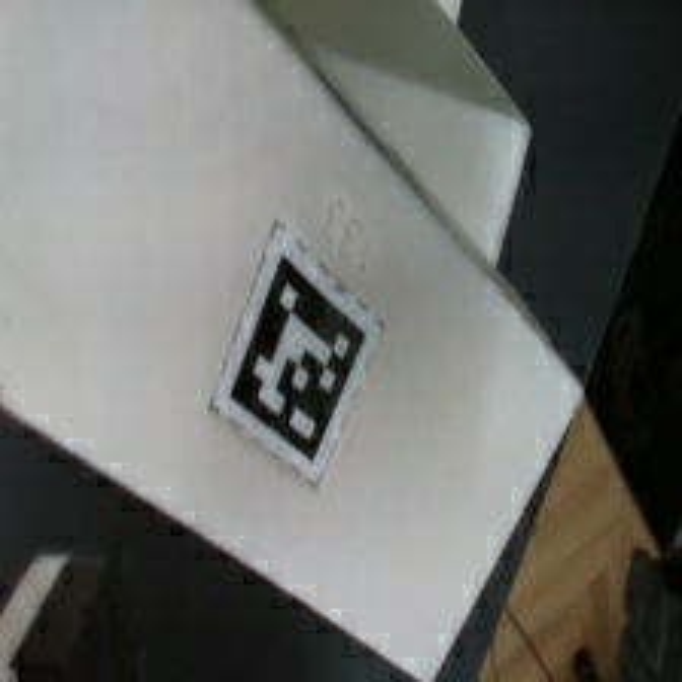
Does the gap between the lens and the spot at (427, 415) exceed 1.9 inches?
yes
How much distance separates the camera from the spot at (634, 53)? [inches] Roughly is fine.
11 inches
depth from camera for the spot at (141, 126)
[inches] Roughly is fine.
3 inches
